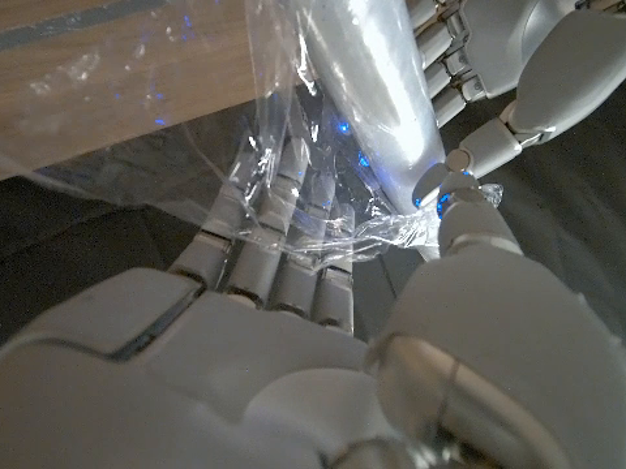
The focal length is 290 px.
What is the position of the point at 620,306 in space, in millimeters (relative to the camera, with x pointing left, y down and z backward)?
(-719, 157, -664)

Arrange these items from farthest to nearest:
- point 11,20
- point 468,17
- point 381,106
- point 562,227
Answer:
point 562,227 > point 11,20 > point 468,17 > point 381,106

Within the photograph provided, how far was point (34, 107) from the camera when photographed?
0.338m

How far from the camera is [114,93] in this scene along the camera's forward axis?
36.3 centimetres

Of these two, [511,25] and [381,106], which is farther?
[511,25]

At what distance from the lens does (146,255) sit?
529mm

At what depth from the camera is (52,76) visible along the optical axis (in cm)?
30.8

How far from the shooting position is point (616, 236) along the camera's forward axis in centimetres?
66.4

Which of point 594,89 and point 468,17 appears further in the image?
point 468,17

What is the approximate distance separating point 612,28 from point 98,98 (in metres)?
0.464

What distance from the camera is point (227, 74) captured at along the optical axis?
42.6 centimetres

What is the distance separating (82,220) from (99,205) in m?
0.039

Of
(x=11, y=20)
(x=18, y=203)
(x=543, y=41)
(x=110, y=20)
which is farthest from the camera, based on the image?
(x=18, y=203)

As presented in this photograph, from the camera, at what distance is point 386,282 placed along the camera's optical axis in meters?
0.587

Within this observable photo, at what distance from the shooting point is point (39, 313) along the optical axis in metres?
0.513

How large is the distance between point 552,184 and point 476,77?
62.1 centimetres

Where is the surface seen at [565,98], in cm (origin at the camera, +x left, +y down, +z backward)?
(-12.6, -6.3, -14.5)

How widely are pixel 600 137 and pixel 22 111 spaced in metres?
1.057

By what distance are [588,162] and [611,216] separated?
129mm

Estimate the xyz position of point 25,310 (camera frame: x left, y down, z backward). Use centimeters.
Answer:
(50.2, 12.4, -50.9)

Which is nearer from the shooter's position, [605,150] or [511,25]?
[511,25]

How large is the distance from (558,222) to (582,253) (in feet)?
0.294

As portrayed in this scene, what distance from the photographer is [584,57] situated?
14.4cm
